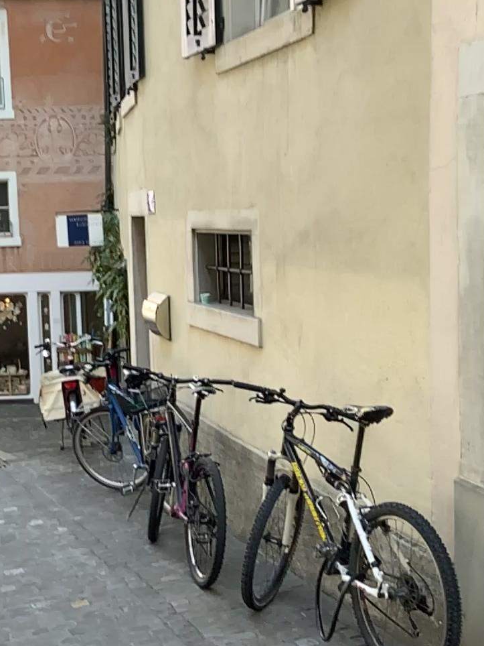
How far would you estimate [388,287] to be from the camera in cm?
441

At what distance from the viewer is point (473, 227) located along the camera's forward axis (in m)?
3.73

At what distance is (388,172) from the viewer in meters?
4.35

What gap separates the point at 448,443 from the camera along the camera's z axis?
13.0ft

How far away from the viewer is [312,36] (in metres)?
5.02

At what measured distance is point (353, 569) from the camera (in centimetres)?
430

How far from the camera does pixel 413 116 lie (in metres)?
4.14

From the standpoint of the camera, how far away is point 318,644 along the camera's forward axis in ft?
14.6
